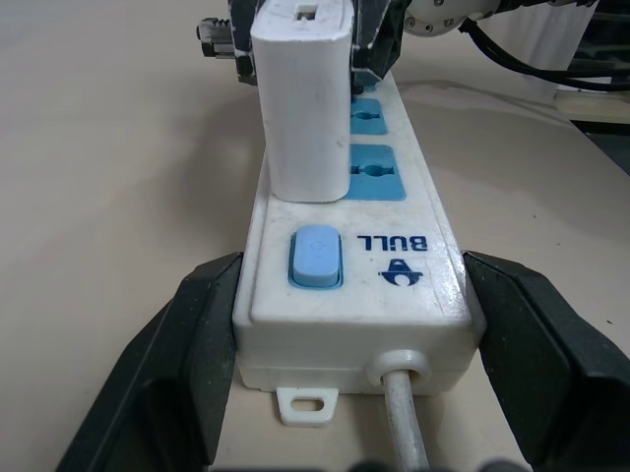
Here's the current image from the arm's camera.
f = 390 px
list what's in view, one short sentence A white power strip with blue sockets and a cord, a white charger, dark gripper fingers in front, and another robot gripper with a black cable behind, all at a pale tabletop.
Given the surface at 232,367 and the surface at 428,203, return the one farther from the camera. surface at 428,203
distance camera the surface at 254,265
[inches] 3.9
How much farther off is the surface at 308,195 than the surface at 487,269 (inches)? 0.9
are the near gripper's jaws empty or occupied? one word Occupied
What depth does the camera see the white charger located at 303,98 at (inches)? 3.5
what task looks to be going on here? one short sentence Two grippers are working together to plug in or unplug a white charger at a power strip.
